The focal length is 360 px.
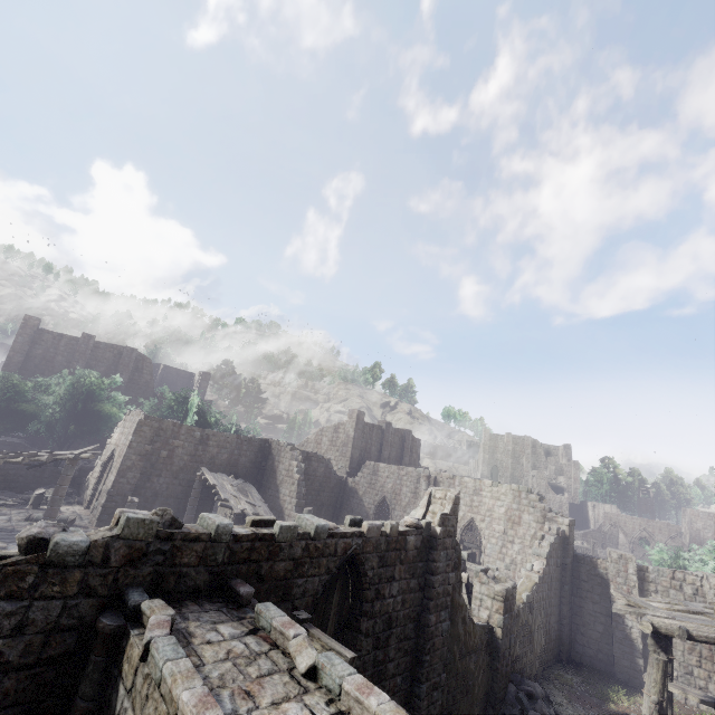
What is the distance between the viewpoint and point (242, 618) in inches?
235

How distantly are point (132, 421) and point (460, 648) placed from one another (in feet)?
73.0

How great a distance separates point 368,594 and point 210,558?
500cm

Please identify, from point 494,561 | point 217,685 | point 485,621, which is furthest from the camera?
point 494,561

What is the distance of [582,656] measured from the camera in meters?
20.6

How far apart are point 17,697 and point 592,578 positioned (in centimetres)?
2660

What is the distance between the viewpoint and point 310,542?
8297 millimetres

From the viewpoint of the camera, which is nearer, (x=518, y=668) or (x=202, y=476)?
(x=518, y=668)

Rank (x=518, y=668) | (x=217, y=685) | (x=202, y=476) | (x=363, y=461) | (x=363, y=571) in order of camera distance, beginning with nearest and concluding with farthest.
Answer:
(x=217, y=685)
(x=363, y=571)
(x=518, y=668)
(x=202, y=476)
(x=363, y=461)

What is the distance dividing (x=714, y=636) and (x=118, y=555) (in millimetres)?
14931

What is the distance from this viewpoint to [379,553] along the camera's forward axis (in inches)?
396

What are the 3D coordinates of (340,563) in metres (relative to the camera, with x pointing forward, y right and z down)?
(8.90, -0.43, 5.13)

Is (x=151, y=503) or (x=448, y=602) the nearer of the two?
(x=448, y=602)

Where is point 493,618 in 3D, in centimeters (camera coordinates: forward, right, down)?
(1470, 558, 1073)

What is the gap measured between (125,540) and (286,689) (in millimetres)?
3389

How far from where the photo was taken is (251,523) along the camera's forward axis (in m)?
7.80

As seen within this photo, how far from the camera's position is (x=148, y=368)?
43.4 meters

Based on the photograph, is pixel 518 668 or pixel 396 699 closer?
pixel 396 699

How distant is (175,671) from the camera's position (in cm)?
390

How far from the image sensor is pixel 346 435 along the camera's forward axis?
37594 millimetres

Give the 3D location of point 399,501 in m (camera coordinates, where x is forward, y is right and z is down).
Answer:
(30.80, 3.61, 12.37)

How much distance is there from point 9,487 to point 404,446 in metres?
35.5

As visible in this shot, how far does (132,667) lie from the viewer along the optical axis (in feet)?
15.2
